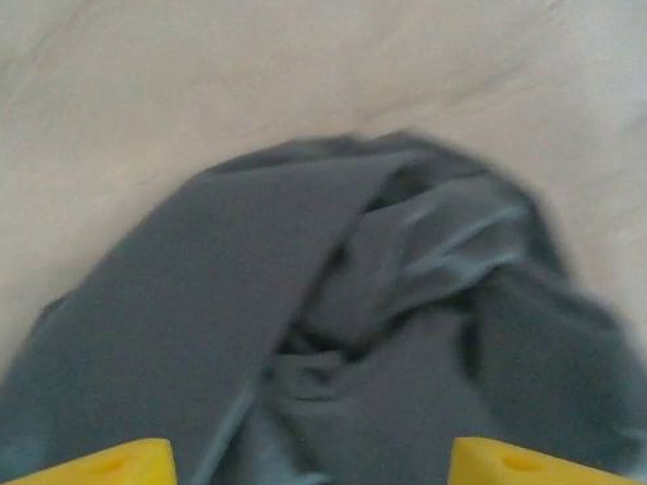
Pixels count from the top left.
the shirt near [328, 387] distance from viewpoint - 191 mm.
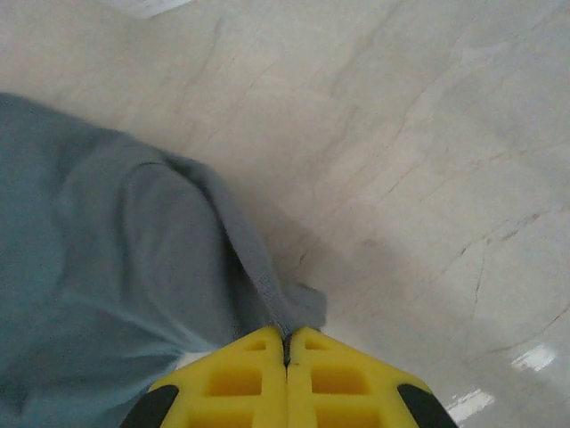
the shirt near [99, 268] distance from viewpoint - 294 mm.
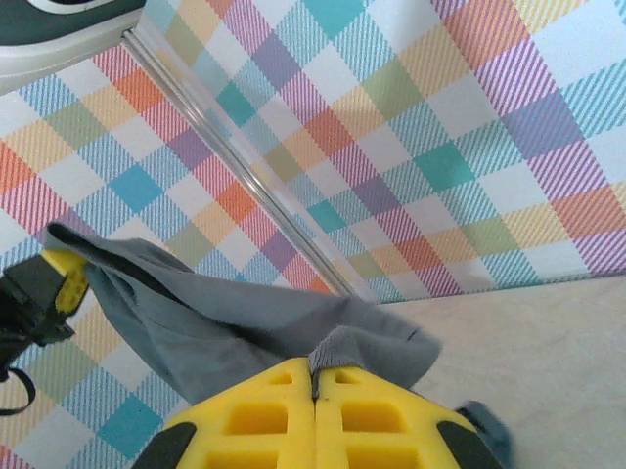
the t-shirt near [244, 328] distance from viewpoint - 234 mm.
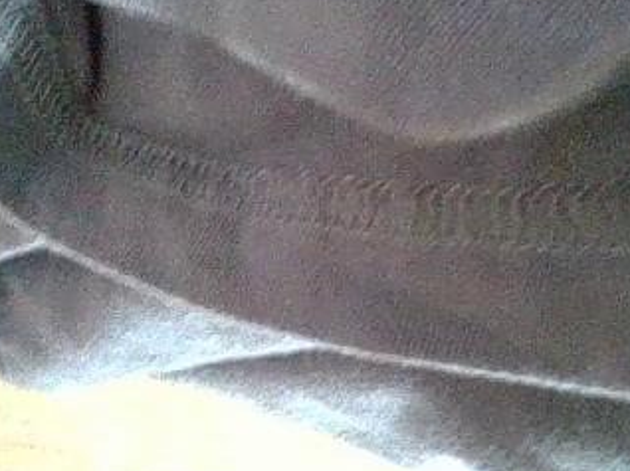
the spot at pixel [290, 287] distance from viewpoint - 104 mm.
